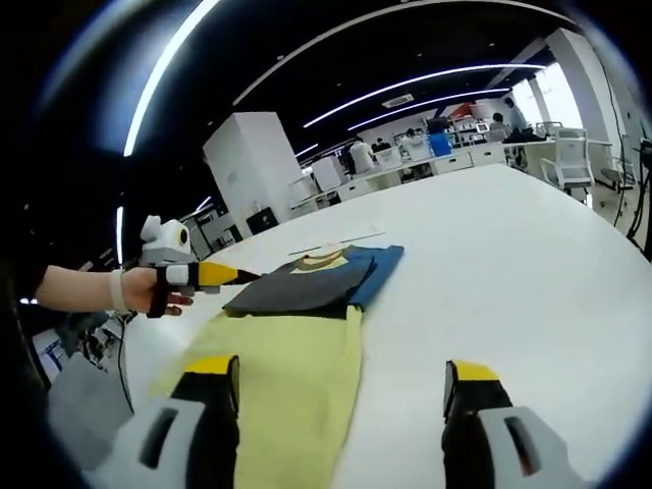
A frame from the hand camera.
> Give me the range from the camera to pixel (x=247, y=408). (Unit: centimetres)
15.9
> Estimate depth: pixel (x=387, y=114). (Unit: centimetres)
493.8
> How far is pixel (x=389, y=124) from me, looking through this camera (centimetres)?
511.4
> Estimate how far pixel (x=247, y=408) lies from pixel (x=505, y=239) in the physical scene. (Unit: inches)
14.7
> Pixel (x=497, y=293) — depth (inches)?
6.6
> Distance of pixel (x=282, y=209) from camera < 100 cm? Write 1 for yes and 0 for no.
0
